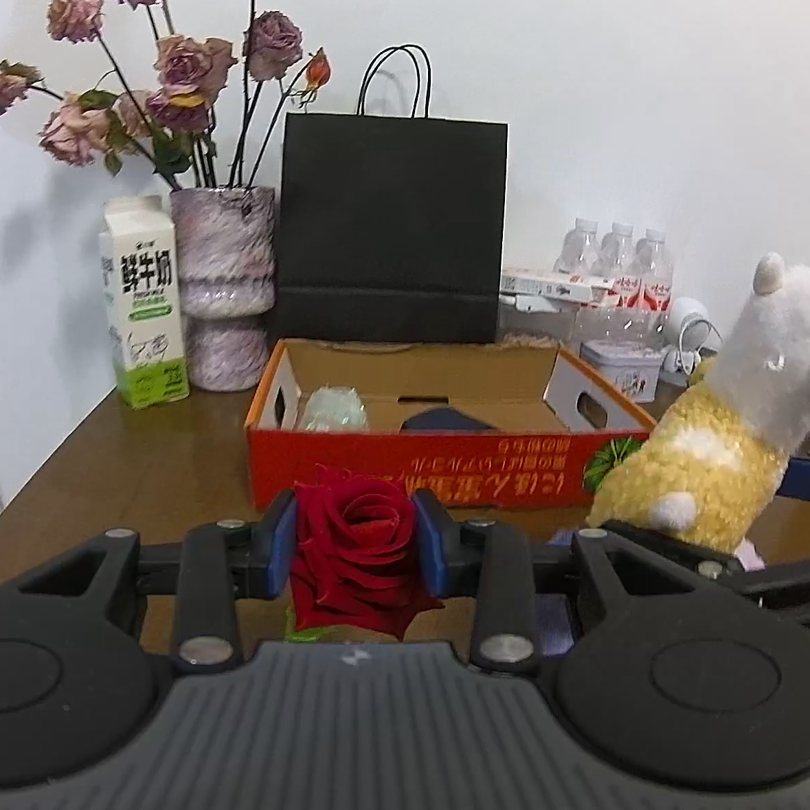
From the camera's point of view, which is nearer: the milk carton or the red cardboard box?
the red cardboard box
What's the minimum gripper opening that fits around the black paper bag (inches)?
approximately 9.9 inches
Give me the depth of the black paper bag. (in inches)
approximately 21.7 inches
